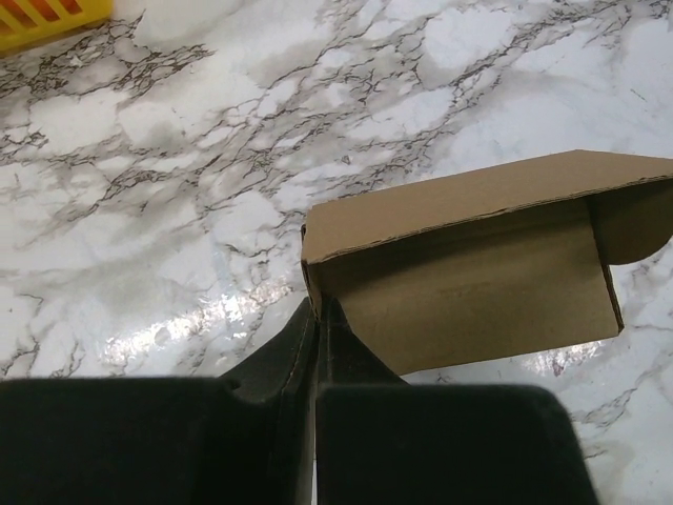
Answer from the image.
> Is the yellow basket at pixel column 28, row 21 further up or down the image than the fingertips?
Up.
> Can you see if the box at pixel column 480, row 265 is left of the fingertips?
No.
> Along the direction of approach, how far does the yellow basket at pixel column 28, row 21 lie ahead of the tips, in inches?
Approximately 7 in.
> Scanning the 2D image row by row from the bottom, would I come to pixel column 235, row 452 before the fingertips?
Yes.
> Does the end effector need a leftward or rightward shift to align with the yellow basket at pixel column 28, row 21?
Left.
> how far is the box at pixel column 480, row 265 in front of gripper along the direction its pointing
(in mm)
Approximately 15 mm.
